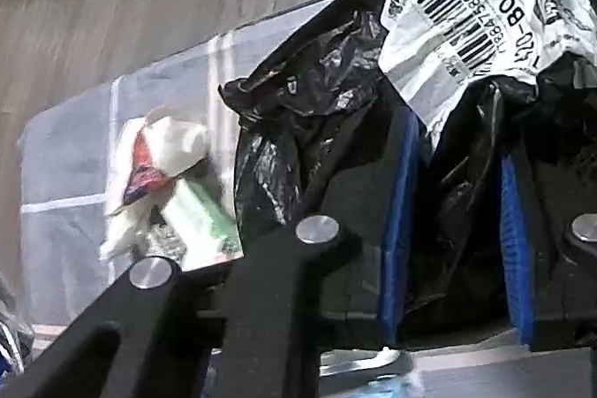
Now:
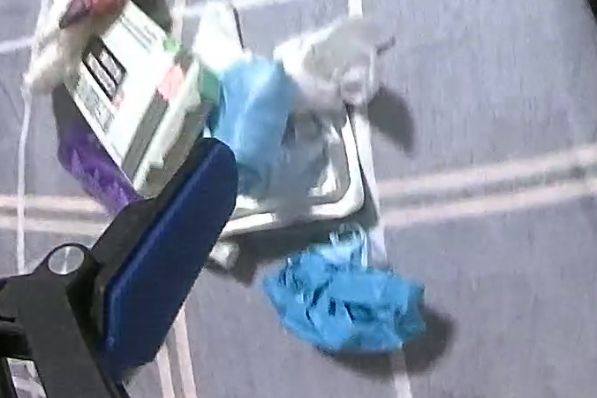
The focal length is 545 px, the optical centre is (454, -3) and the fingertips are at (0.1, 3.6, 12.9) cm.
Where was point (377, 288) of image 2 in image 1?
out of view
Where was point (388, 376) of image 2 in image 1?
out of view
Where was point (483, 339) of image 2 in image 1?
out of view
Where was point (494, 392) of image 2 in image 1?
out of view
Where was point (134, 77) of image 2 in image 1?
[192, 254]
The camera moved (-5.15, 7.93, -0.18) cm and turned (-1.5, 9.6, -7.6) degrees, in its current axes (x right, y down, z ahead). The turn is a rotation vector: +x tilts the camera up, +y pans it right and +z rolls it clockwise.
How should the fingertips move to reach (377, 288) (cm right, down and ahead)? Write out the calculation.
Match in image 1: out of view, so can't triangulate
Depth by eye ~ 19.2 cm
Right of the camera ~ -3.1 cm
Down from the camera ~ 11.5 cm
Offset = (right, down, depth) - fingertips = (-3.1, 11.5, 19.2) - (0.1, 3.6, 12.9) = (-3.2, 7.9, 6.3) cm
Between the fingers? no
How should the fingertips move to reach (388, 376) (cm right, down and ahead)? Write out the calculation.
Match in image 1: out of view, so can't triangulate
Depth by eye ~ 20.6 cm
Right of the camera ~ -3.1 cm
Down from the camera ~ 17.5 cm
Offset = (right, down, depth) - fingertips = (-3.1, 17.5, 20.6) - (0.1, 3.6, 12.9) = (-3.2, 13.9, 7.7) cm
Between the fingers? no
